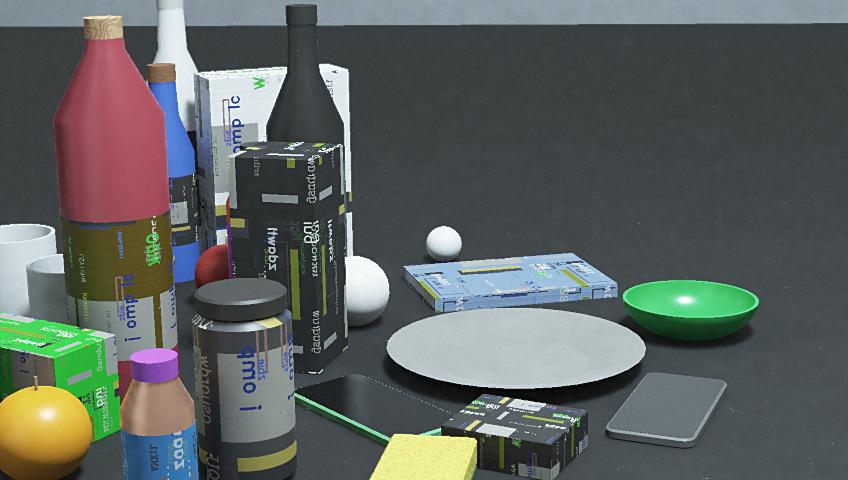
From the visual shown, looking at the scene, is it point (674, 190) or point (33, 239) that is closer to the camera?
point (33, 239)

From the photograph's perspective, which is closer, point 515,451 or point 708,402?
point 515,451

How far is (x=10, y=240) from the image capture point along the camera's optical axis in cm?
137.2

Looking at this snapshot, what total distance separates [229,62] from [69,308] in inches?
95.66

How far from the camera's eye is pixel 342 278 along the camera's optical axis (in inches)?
49.59

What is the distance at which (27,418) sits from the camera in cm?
96.6

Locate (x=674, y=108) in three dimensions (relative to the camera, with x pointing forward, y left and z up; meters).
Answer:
(2.677, -0.478, 0.251)

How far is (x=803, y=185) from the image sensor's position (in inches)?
77.39

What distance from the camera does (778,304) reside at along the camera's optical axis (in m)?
1.403

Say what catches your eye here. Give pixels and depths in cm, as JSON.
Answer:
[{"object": "bottle", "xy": [115, 200], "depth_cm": 110.1}]

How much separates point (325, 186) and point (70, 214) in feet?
0.712

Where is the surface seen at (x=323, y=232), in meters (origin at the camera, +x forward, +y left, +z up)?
(1.204, 0.086, 0.006)

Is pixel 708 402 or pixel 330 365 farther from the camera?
pixel 330 365

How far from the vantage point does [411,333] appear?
1.273 m

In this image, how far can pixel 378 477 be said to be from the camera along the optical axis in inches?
36.79

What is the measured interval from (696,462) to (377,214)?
0.865 metres

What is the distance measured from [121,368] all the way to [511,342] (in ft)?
1.170

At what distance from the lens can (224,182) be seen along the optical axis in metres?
1.501
